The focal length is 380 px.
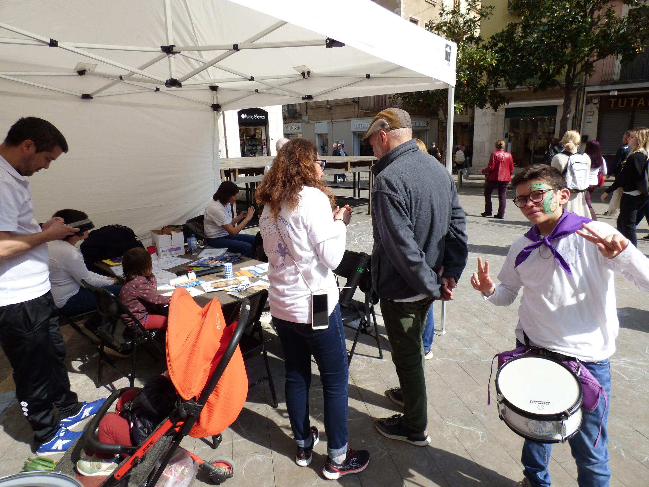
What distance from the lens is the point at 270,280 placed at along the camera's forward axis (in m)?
1.98

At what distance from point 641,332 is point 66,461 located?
4.57m

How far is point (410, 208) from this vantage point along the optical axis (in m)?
1.92

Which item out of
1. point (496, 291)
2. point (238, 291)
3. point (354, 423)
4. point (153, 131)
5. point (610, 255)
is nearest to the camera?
point (610, 255)

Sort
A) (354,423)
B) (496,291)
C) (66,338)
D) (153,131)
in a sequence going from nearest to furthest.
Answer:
(496,291), (354,423), (66,338), (153,131)

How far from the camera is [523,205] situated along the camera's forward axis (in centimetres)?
162

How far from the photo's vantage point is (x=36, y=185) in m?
4.69

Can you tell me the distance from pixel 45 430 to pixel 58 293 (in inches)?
47.7

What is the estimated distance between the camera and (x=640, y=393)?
2.69 meters

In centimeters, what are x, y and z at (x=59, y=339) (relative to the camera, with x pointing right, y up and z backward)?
(-174, -63, -253)

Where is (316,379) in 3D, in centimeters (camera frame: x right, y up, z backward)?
(-6, -107, -302)

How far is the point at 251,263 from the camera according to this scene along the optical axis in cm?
382

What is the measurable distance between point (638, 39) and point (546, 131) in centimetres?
875

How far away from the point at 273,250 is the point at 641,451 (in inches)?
93.1

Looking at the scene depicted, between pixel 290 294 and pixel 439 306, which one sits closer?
pixel 290 294

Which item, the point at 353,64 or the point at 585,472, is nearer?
the point at 585,472

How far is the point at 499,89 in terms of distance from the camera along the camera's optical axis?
21453 mm

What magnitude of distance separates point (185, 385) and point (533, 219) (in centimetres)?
160

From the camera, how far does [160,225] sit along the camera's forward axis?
6.26 meters

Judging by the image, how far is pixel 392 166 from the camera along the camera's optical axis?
191 cm

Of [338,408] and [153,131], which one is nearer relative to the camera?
[338,408]

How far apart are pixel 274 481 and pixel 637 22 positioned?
1599 cm

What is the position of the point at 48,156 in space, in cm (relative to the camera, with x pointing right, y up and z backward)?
(-163, 52, -228)
